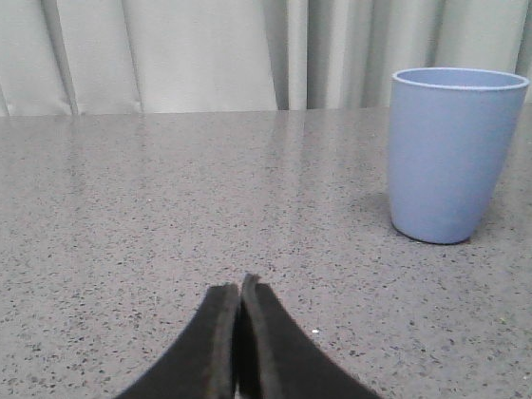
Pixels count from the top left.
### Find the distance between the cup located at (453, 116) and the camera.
264mm

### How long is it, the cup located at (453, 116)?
119mm

